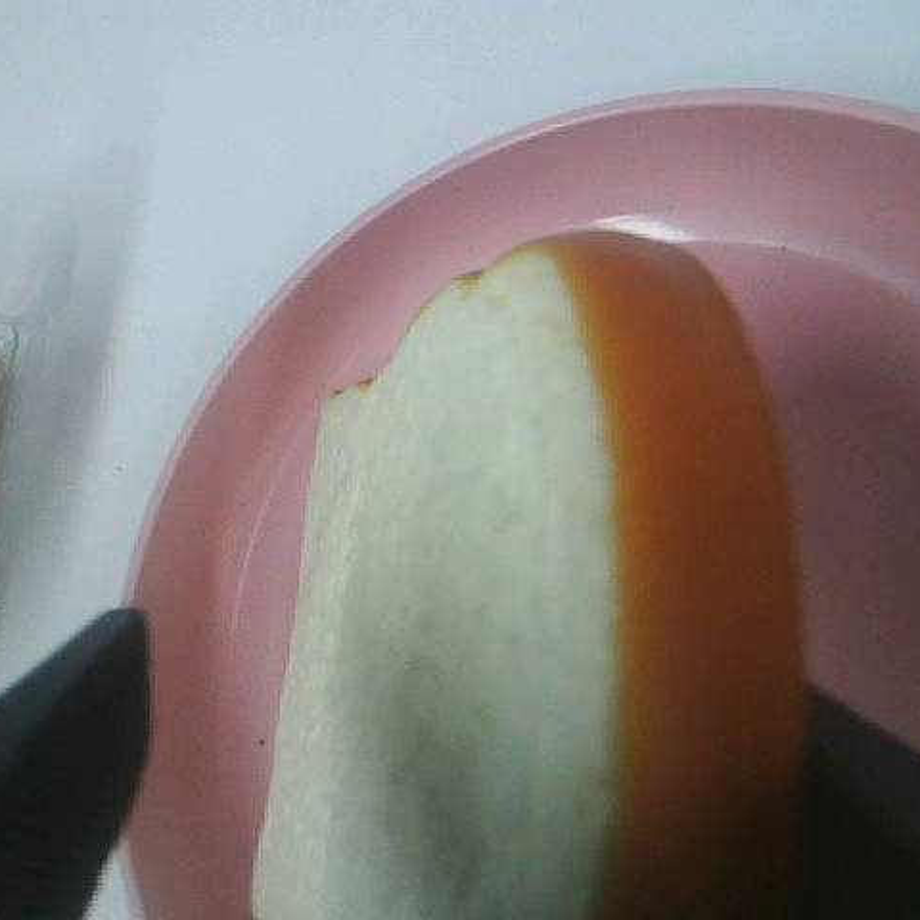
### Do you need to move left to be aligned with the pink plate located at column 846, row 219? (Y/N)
N

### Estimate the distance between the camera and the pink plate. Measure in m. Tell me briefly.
Approximately 0.184 m.

